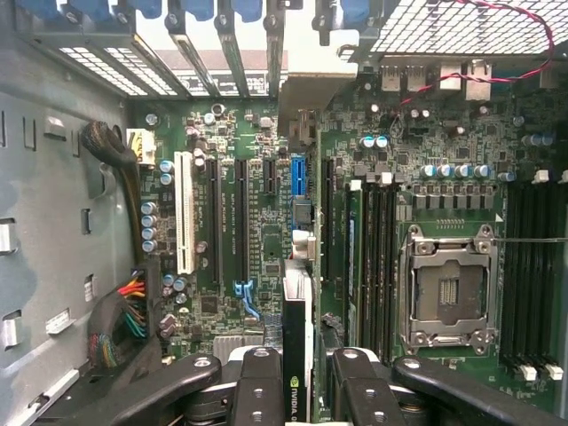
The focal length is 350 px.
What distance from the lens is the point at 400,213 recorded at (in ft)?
0.858

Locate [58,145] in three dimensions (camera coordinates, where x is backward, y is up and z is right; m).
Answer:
(-0.172, 0.035, -0.112)

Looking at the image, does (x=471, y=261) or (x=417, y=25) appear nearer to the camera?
(x=417, y=25)

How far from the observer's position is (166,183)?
24.8 cm

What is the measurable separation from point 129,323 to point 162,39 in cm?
17.2

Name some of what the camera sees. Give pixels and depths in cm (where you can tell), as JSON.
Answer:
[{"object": "gpu", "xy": [295, 350]}, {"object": "empty processor socket", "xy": [449, 288], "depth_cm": 26.6}, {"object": "green motherboard", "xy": [226, 133], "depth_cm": 25.4}]

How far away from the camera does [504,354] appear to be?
27.0 centimetres

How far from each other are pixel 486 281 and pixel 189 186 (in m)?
0.235

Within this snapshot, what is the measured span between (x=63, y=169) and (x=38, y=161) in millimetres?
19

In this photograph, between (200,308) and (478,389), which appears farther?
(200,308)

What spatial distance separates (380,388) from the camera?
8.9cm

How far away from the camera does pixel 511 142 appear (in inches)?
10.24

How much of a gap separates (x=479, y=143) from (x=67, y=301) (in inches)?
11.36

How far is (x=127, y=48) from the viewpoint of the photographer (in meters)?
0.157

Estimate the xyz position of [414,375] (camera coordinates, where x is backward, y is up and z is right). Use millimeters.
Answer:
(-96, -44, 36)

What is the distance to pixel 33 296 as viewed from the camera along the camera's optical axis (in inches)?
6.03

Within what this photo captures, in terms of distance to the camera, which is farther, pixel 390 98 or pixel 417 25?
pixel 390 98

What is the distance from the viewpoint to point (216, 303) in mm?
262
